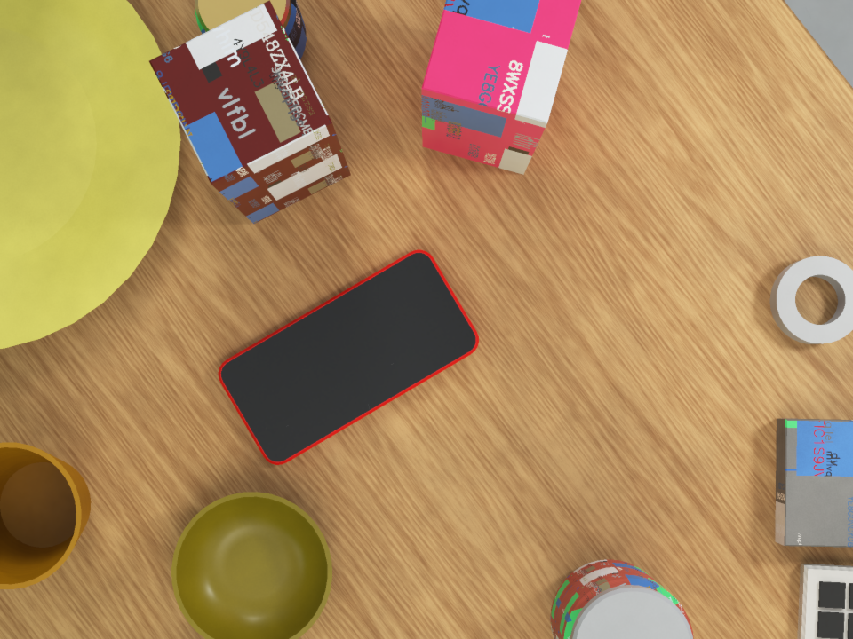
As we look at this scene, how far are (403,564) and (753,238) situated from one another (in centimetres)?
30.9

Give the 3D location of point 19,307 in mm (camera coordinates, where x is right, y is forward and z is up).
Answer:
(-259, 1008, 8)

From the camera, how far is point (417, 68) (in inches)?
40.51

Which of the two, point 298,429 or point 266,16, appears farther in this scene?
point 298,429

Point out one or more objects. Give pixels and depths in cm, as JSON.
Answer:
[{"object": "box", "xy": [252, 114], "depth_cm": 82.1}, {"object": "bowl", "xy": [251, 569], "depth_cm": 101.2}]

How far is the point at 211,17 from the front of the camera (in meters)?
0.925

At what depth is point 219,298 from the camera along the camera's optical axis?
102.3cm

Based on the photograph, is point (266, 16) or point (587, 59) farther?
point (587, 59)

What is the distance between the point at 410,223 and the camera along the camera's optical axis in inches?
40.35

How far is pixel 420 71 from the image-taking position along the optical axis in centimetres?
102.9

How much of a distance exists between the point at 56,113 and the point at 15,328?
142 millimetres

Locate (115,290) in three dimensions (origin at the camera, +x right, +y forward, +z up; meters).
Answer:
(-0.197, 1.003, 0.018)

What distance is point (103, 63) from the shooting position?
1.019 m

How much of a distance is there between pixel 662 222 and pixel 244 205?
27.5 cm

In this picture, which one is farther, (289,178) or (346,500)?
(346,500)

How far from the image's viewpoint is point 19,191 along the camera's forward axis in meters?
1.022

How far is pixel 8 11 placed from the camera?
1.023 m

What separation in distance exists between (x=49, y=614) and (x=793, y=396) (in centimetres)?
49.8
